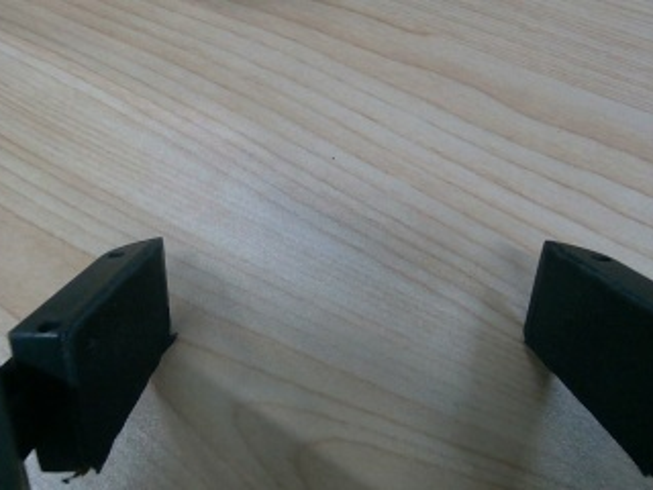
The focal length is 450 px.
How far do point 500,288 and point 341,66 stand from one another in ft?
0.272

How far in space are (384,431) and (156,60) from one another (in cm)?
12.7

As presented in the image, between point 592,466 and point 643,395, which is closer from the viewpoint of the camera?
point 643,395

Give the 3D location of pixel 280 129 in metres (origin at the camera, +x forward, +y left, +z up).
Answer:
(0.127, 0.013, 0.033)

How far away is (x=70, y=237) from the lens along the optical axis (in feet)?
0.356

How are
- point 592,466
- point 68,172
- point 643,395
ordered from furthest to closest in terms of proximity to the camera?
point 68,172, point 592,466, point 643,395

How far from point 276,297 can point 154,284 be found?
3.2cm

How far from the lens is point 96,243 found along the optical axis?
0.108 metres

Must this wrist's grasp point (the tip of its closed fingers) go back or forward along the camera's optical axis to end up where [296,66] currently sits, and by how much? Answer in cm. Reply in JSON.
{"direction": "forward", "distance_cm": 2.7}

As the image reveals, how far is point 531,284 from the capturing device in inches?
4.26

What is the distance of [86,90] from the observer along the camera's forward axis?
13.2 cm

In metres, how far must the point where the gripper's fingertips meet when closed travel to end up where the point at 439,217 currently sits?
0.030

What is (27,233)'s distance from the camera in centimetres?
10.8

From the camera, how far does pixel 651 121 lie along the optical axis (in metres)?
0.134

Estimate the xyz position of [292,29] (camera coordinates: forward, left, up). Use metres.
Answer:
(0.148, 0.011, 0.072)

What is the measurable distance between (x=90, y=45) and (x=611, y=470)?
0.181m

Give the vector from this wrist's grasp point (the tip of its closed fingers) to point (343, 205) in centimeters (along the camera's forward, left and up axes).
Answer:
(0.4, -0.2, 1.7)

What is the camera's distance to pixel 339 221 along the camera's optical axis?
114 millimetres

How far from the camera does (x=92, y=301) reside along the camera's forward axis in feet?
0.207

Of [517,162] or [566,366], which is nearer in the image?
[566,366]

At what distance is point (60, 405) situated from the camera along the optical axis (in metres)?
0.059

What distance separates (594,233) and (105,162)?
0.131m

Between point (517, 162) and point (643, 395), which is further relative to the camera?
point (517, 162)

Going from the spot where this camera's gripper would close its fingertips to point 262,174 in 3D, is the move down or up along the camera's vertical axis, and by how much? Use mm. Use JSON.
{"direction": "up", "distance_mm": 26}

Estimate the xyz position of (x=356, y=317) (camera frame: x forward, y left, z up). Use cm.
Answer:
(10.3, -0.7, -1.7)

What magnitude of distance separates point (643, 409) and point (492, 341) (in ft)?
0.118

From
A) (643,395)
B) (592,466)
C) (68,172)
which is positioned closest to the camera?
(643,395)
